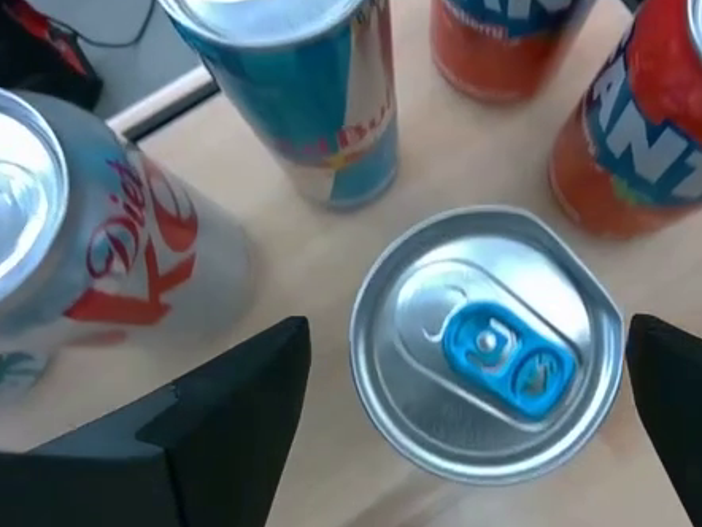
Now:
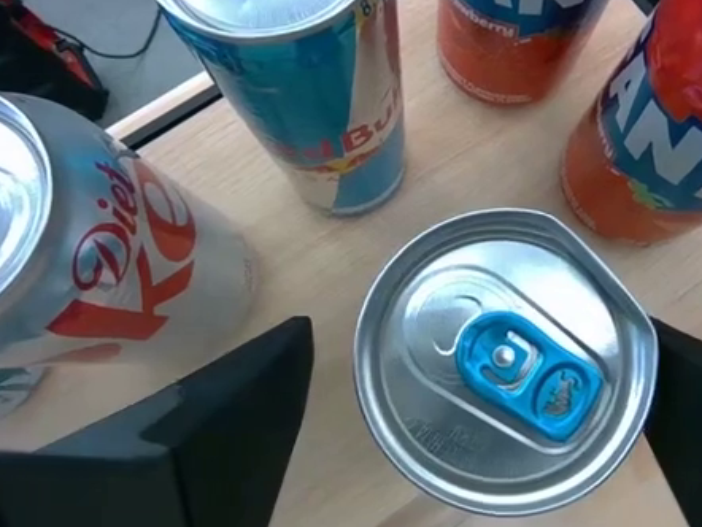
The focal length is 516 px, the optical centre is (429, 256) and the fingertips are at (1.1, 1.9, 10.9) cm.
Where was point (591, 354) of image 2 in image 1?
[566, 340]
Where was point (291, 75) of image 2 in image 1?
[289, 79]
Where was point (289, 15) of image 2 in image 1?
[290, 25]
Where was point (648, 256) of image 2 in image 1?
[632, 249]
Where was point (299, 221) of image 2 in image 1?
[296, 213]
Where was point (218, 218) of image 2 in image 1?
[218, 210]
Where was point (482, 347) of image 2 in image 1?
[467, 333]
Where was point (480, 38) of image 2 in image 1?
[471, 39]
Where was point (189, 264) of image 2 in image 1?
[192, 254]
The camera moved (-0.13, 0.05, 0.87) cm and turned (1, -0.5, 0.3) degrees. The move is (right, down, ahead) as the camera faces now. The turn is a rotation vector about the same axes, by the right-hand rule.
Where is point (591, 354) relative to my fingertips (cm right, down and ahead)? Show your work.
In image 1: (566, 340)
Lens distortion: small
With the camera's turn undone = (566, 340) rotated by (-1, 0.5, -0.3) degrees = (572, 349)
Parallax in x = 572 - 591 = -19 px
Pixels from centre = 572 - 429 = 143 px
Depth = (focal length * move right - pixels from centre * move ahead) / parallax = (516 * (-0.13) - 143 * 0.87) / (-19) = (-67.08 - 124.41) / (-19) = -191.49 / (-19) = 10.1 cm
Right of the camera = (x - centre x) * depth / focal length = (591 - 429) * 10.1 / 516 = 3.2 cm
Down from the camera = (y - centre y) * depth / focal length = (354 - 256) * 10.1 / 516 = 1.9 cm
Offset = (right, down, depth) - fingertips = (3.2, 1.9, 10.1) - (1.1, 1.9, 10.9) = (2.1, 0.0, -0.8) cm
Between the fingers? maybe
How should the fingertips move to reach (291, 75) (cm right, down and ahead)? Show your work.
In image 1: (289, 79)
Lens distortion: small
With the camera's turn undone = (289, 79) rotated by (-1, 0.5, -0.3) degrees = (294, 90)
Parallax in y = 90 - 75 = 15 px
Pixels from centre = 90 - 256 = -166 px
Depth = (focal length * move down - pixels from centre * move ahead) / parallax = (516 * 0.05 - (-166) * 0.87) / 15 = (25.8 - (-144.42)) / 15 = 170.22 / 15 = 11.3 cm
Right of the camera = (x - centre x) * depth / focal length = (291 - 429) * 11.3 / 516 = -3.0 cm
Down from the camera = (y - centre y) * depth / focal length = (75 - 256) * 11.3 / 516 = -4.0 cm
Offset = (right, down, depth) - fingertips = (-3.0, -4.0, 11.3) - (1.1, 1.9, 10.9) = (-4.1, -5.9, 0.4) cm
Between the fingers? no
